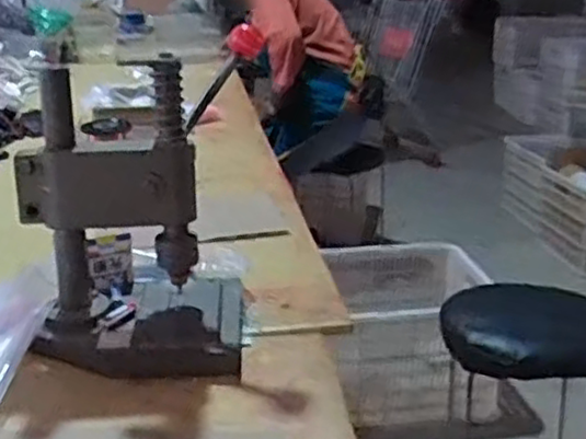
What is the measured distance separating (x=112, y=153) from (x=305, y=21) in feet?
4.605

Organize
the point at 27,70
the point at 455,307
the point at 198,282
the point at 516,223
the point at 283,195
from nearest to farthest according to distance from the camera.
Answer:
1. the point at 198,282
2. the point at 283,195
3. the point at 455,307
4. the point at 27,70
5. the point at 516,223

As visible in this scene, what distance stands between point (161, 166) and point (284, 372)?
0.778 feet

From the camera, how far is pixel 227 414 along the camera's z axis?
700 mm

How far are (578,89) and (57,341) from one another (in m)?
2.317

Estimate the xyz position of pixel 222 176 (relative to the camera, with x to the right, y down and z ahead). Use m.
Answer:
(-0.131, -0.080, 1.403)

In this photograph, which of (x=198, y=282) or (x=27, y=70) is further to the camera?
(x=27, y=70)

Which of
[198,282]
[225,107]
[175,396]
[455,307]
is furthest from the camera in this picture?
[225,107]

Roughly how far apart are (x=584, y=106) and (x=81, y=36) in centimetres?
170.0

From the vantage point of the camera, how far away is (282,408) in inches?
27.97

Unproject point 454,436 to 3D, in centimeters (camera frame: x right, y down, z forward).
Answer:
(38.9, 52.4, 190.8)

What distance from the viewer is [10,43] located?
2.318 m

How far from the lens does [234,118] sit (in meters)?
1.806

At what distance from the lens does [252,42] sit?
6.786 ft

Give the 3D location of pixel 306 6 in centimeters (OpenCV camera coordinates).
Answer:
(3.6, -58.2, 203.6)

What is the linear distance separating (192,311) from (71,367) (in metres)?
0.134

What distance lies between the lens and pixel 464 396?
1914mm

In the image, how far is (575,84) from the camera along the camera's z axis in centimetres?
266.2

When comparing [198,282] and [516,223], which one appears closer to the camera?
[198,282]

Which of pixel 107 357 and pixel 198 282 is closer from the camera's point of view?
pixel 107 357

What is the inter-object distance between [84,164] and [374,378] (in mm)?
1300

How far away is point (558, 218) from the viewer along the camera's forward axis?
2419 millimetres

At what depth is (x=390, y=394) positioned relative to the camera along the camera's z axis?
1903 millimetres
